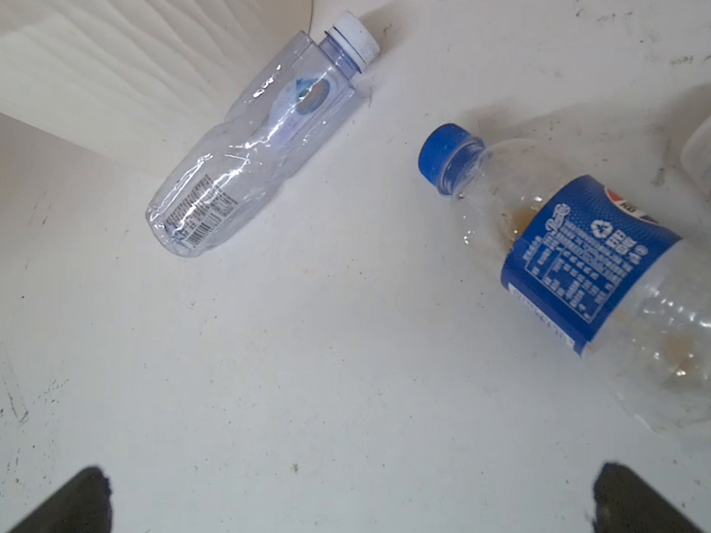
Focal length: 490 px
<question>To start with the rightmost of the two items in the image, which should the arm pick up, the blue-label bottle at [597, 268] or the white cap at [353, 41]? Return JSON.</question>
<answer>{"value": "the blue-label bottle"}</answer>
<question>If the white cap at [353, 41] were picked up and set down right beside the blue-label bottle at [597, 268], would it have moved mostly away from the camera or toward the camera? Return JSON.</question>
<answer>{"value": "toward the camera"}</answer>
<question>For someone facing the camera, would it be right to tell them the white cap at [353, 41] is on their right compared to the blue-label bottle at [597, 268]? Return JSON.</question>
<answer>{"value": "yes"}</answer>
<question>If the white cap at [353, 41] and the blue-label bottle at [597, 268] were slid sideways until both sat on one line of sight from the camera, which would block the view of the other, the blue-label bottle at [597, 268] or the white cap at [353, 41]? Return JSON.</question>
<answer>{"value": "the blue-label bottle"}</answer>
